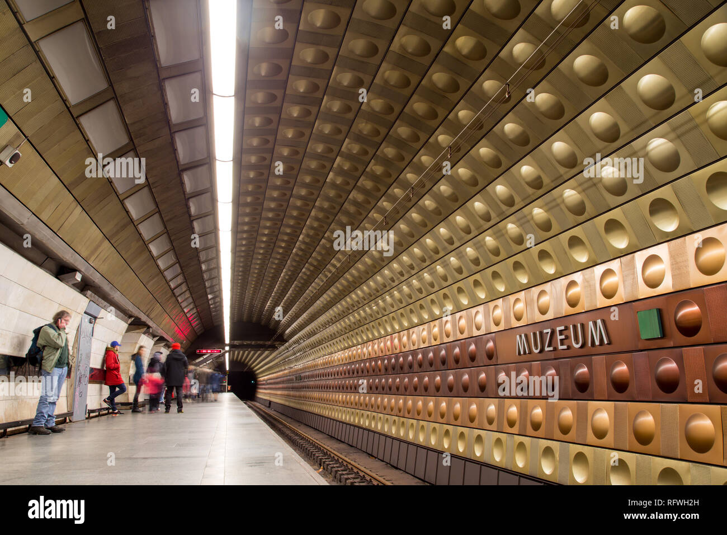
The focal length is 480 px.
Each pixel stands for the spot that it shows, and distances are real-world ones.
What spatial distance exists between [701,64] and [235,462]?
5.87 m

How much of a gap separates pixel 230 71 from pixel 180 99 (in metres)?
1.12

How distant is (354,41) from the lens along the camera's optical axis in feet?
21.4

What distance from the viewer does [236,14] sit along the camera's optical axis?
6.09 m

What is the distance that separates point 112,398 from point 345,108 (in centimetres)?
1090

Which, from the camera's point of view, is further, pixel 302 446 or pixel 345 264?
pixel 302 446

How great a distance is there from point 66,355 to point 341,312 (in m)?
10.3

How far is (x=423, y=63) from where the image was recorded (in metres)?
6.49

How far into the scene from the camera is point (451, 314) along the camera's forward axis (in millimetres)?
9727

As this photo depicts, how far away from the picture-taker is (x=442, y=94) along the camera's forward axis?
6824 mm

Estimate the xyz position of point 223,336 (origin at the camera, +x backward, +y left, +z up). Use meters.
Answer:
(-40.25, 11.71, -5.73)

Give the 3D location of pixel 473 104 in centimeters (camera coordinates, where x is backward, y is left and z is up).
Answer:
(-660, -151, 223)

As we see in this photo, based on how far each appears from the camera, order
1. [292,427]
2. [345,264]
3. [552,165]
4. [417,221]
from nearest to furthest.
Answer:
[552,165], [417,221], [345,264], [292,427]

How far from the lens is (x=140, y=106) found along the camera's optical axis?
7547 mm

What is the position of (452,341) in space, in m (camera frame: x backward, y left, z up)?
(-9.56, -1.77, -1.47)

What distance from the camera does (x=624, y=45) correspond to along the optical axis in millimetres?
4598

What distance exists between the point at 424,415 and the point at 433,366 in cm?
114

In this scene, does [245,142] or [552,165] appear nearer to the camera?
[552,165]

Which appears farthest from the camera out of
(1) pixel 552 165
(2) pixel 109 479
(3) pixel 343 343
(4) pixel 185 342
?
(4) pixel 185 342

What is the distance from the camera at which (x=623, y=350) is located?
534cm

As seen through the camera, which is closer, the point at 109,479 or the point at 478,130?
the point at 109,479

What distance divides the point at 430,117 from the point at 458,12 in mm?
1947

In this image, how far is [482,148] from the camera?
273 inches
